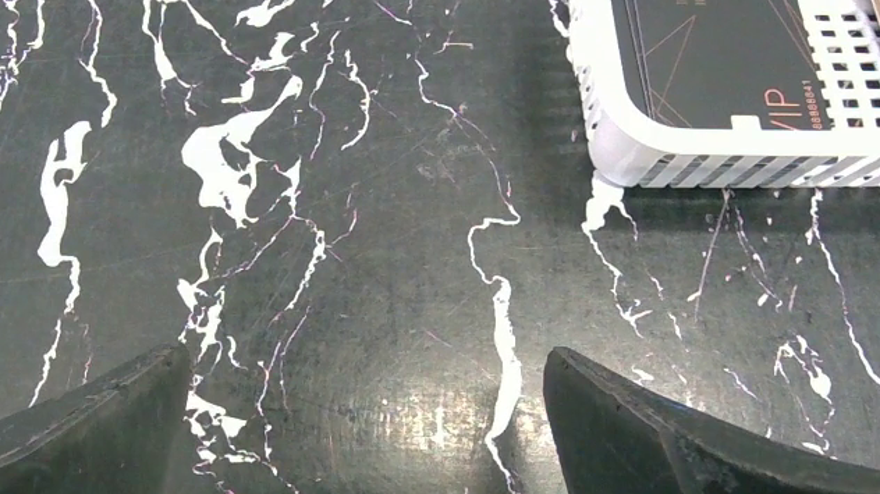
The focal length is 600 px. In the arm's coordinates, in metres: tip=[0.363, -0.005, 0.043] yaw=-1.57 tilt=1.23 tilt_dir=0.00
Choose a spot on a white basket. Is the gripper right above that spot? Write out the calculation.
White basket: pixel (869, 152)
Going straight down, the gripper lands at: (364, 384)
Offset right in the picture: about 0.130 m
Offset up in the picture: about 0.052 m
Picture right, in the arm's axes = (cos(yaw), sin(yaw)) = (cos(-1.57), sin(-1.57)) = (0.001, -1.000)
Picture up, in the arm's axes = (-sin(yaw), cos(yaw)) = (1.000, 0.001)
Move = offset right * picture right + offset up * picture up = 0.130 * (0.001, -1.000) + 0.052 * (1.000, 0.001) = (0.052, -0.130) m
Target = tip + move = (0.363, -0.005) + (0.052, -0.130) = (0.415, -0.135) m
Distance to move = sqrt(0.052^2 + (-0.130)^2) = 0.140 m
Lined up (within 0.02 m)? 0.140 >= 0.02, so no
